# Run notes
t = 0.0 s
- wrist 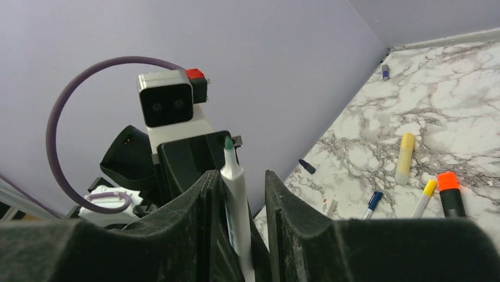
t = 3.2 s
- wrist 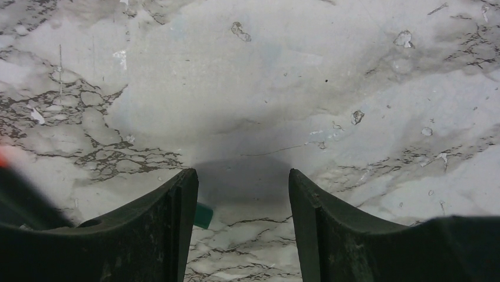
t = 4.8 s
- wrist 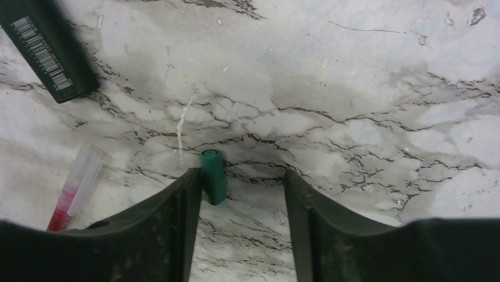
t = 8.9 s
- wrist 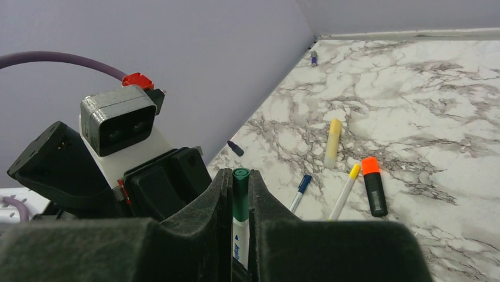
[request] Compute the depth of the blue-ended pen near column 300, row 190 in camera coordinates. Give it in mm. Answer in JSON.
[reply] {"result_mm": 514}
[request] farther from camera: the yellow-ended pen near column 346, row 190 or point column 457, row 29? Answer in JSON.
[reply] {"result": "point column 457, row 29"}
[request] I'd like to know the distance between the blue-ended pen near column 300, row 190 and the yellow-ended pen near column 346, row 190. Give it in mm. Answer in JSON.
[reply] {"result_mm": 93}
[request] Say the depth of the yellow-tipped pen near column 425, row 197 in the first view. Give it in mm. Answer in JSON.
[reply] {"result_mm": 431}
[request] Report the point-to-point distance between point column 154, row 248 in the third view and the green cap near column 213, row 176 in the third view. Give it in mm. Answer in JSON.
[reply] {"result_mm": 69}
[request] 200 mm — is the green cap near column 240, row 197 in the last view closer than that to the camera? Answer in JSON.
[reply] {"result": true}
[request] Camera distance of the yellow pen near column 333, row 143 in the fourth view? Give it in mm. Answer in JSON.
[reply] {"result_mm": 525}
